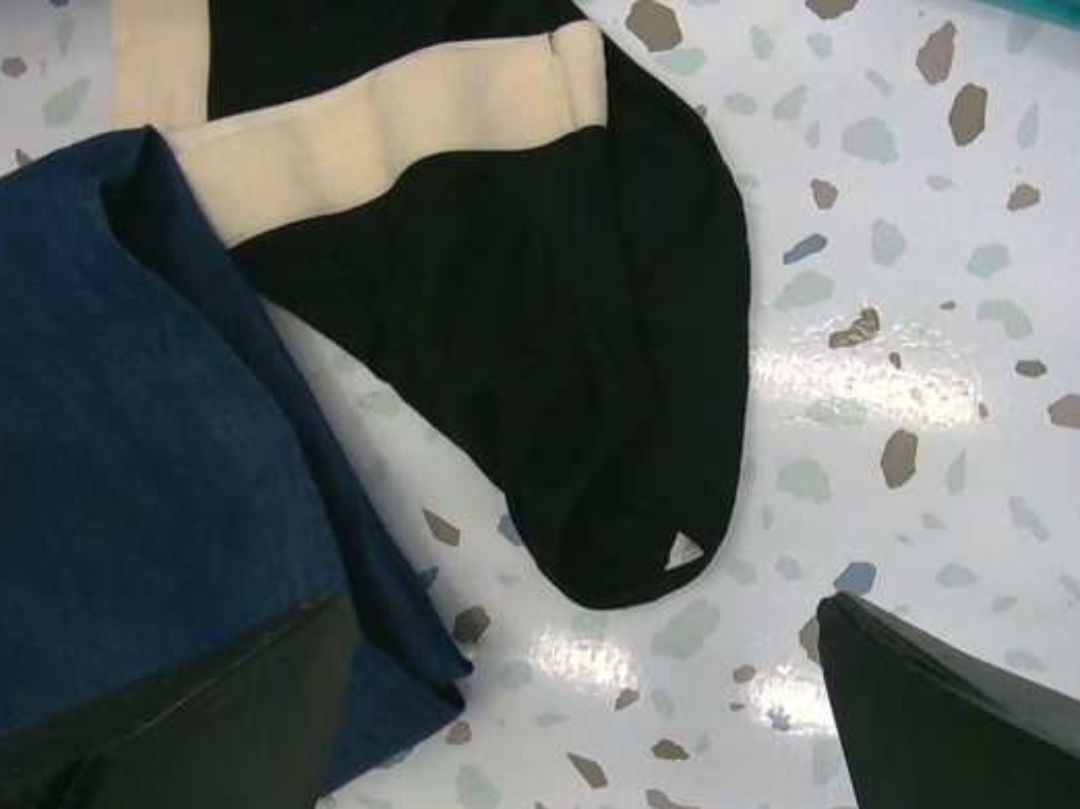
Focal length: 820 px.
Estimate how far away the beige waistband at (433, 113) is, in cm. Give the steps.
Physical span ≈ 14.9 cm
Opposite edges: (196, 191), (603, 58)
Span in pixels = √((603 − 196)² + (191 − 58)²) = 428 px
Distance = focal length × physical span ÷ span in pixels = 820 × 14.9 ÷ 428 = 28.5 cm
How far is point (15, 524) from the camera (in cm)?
29.8
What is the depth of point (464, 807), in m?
0.311
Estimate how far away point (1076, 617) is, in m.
0.283
